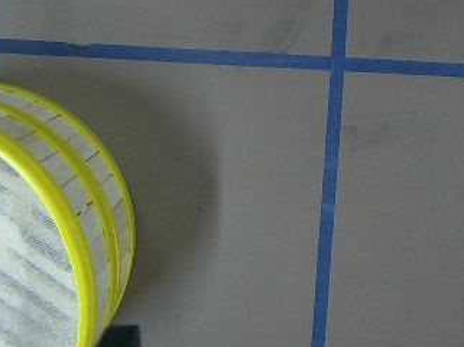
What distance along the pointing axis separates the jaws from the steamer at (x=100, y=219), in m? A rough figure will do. Around 0.24 m.
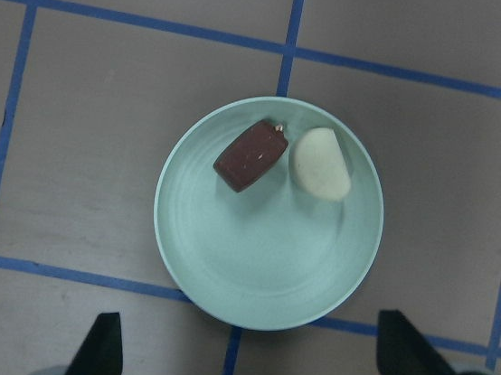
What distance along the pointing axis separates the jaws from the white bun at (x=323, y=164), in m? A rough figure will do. Around 0.19 m.
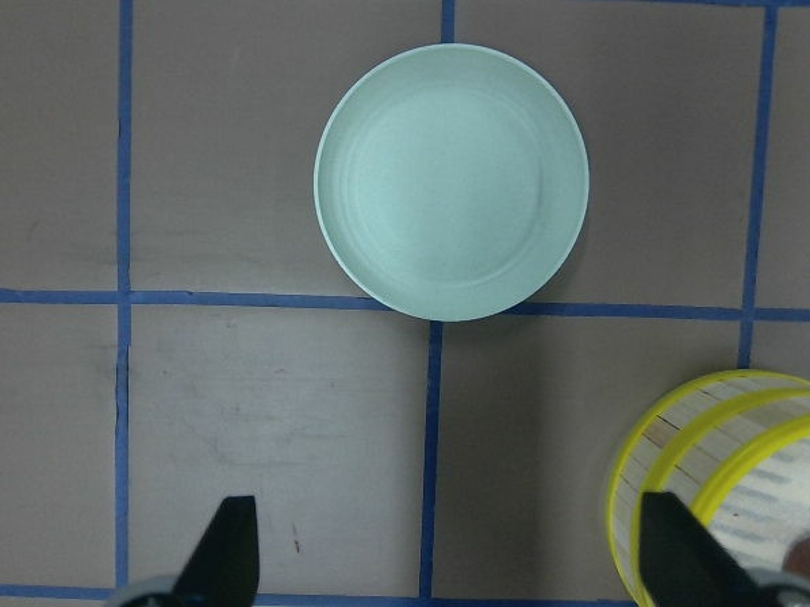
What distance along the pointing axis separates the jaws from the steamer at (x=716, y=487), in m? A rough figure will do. Around 0.20 m.
